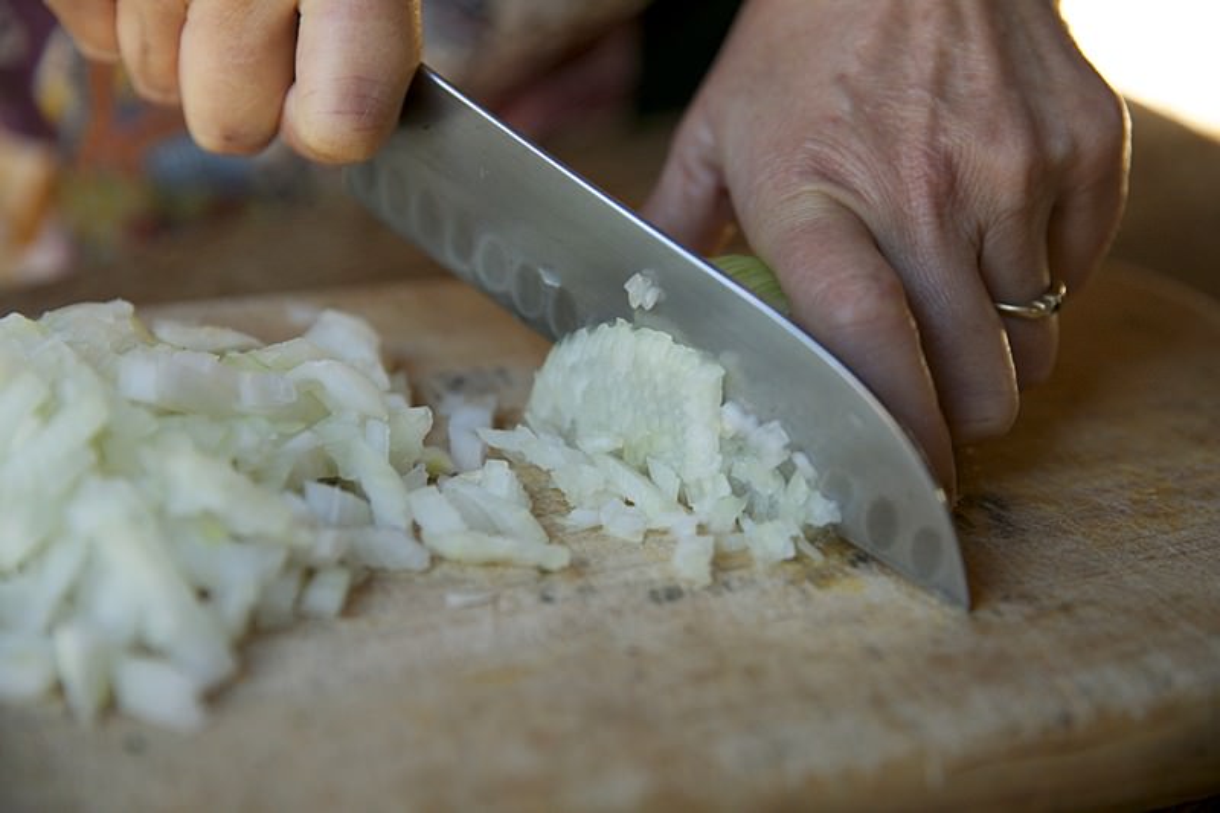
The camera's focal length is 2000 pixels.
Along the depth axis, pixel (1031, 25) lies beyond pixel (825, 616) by 7.0 cm.
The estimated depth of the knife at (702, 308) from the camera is 41.2 cm.
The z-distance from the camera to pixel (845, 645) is 37.1 cm.
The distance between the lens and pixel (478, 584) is 38.5 cm.
